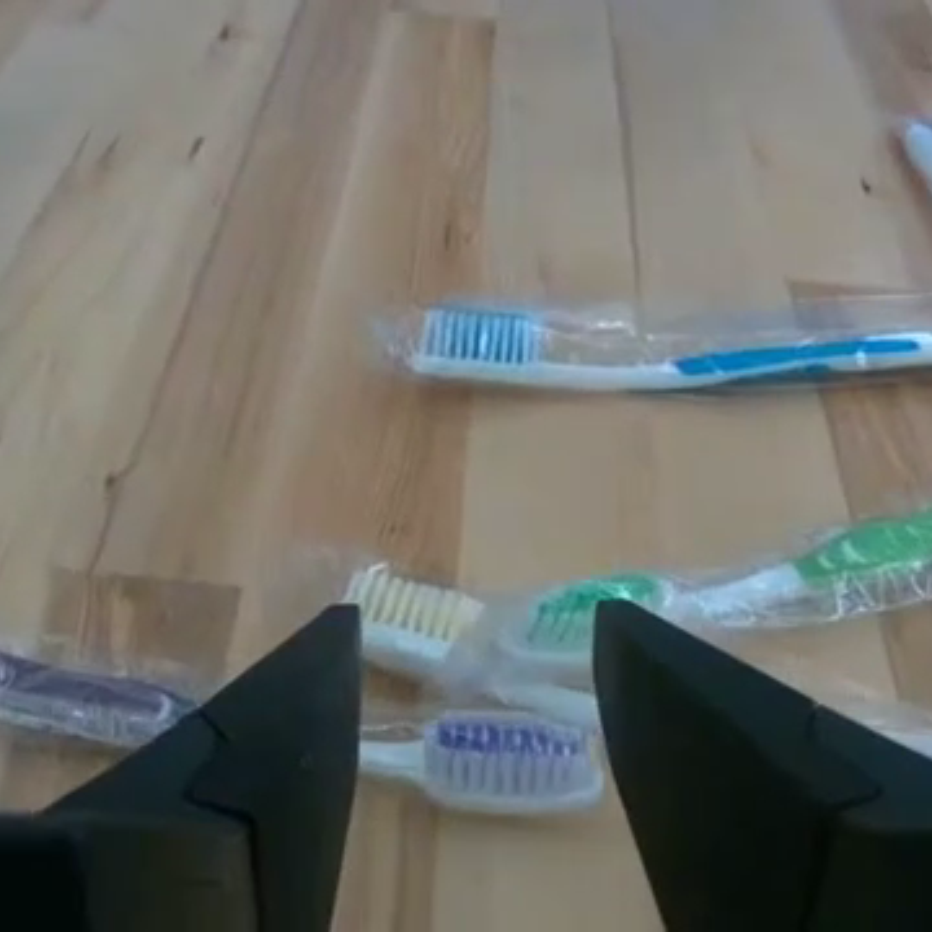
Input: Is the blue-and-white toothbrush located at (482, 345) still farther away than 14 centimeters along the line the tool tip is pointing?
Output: no
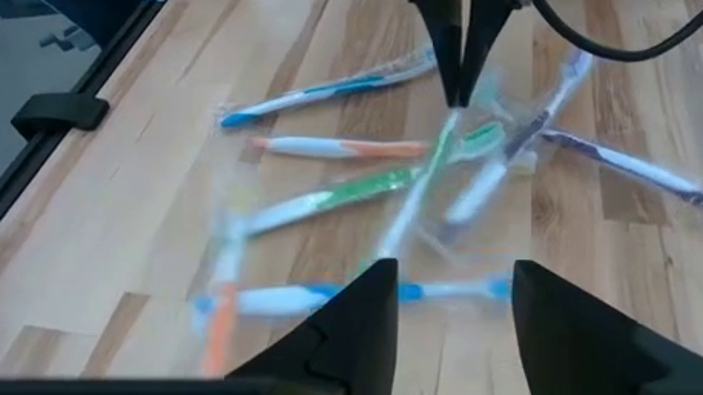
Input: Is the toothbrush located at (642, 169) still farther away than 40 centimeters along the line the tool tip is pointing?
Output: no
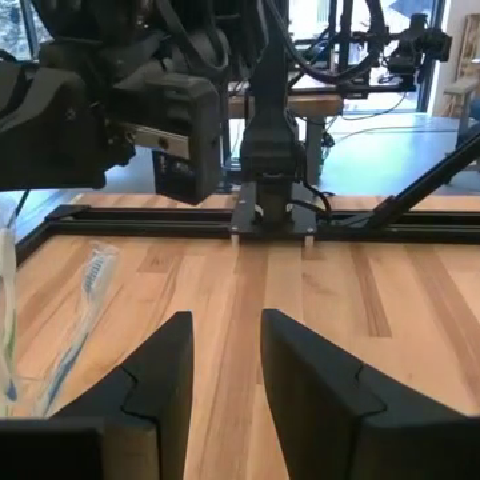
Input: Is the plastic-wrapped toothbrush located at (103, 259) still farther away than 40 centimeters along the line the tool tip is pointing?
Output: no
